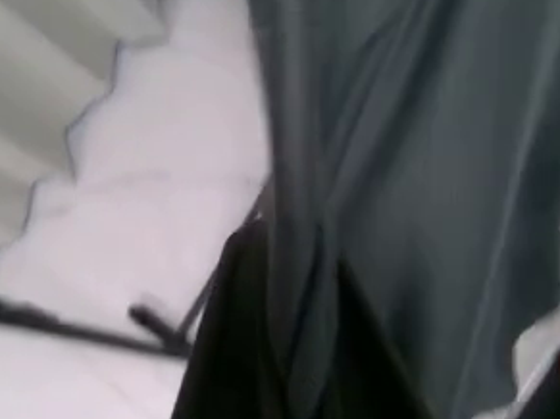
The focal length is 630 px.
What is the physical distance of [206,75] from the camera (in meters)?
1.426

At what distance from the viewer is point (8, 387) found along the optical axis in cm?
133.6

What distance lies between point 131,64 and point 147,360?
0.716 m

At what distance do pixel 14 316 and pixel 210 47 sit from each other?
34.99 inches

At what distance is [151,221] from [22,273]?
36.4cm

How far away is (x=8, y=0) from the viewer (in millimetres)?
1189

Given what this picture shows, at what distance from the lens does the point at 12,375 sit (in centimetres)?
134.2

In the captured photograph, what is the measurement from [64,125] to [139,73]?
0.718ft

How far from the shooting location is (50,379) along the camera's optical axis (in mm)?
1307

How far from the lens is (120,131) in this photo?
57.52 inches

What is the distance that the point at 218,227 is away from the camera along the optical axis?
4.236 feet

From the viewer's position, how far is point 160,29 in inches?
57.96

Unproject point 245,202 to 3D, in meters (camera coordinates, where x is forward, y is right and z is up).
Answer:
(1.282, -0.074, 0.011)

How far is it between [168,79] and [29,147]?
352 mm

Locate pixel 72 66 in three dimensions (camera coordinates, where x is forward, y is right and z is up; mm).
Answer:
(1377, -464, 317)

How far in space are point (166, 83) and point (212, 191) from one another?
1.017 feet

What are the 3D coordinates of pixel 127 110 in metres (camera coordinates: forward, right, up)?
(1.473, -0.363, 0.232)

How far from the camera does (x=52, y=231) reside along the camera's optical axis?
1442 millimetres
